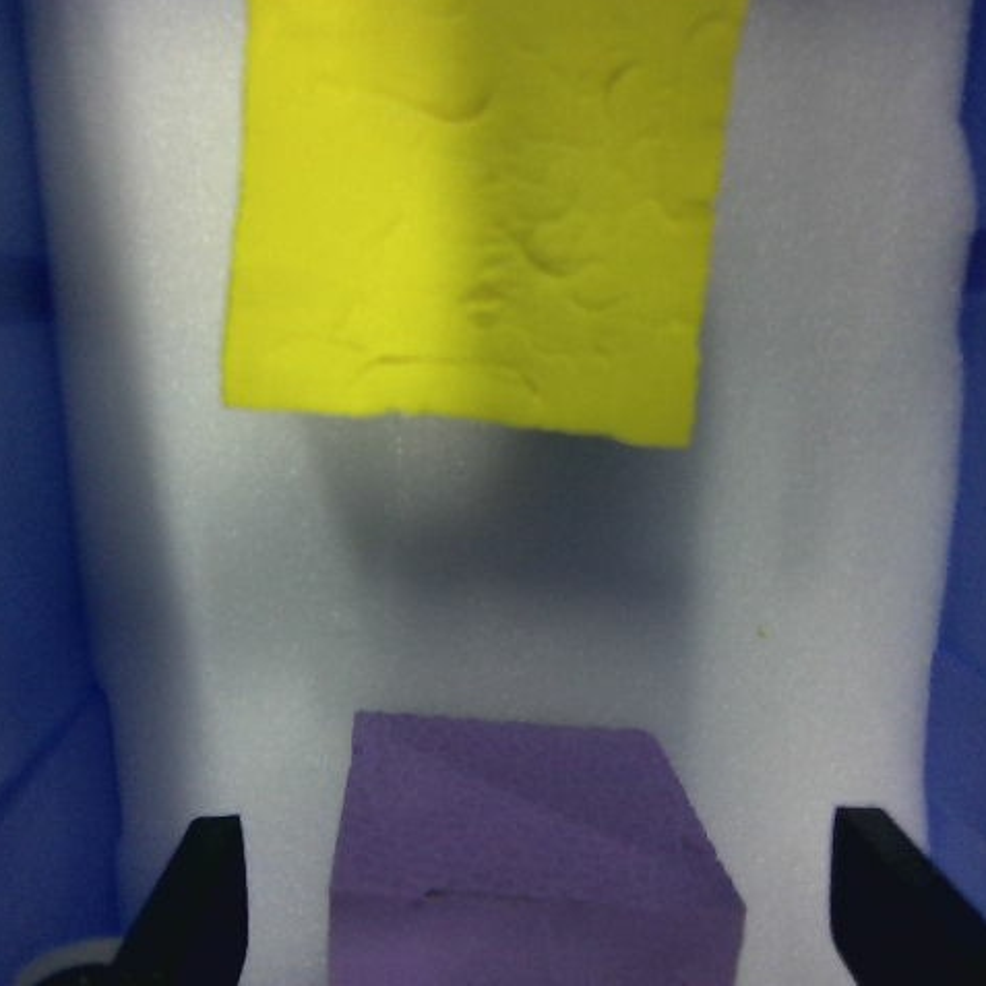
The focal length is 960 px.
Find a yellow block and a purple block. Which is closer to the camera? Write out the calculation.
Yellow block: at (482, 211), depth ≈ 11.7 cm
Purple block: at (524, 842), depth ≈ 15.0 cm
Depths: 11.7 < 15.0
Closer: yellow block
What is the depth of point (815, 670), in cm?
19.5
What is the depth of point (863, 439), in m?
0.19
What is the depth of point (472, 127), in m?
0.12
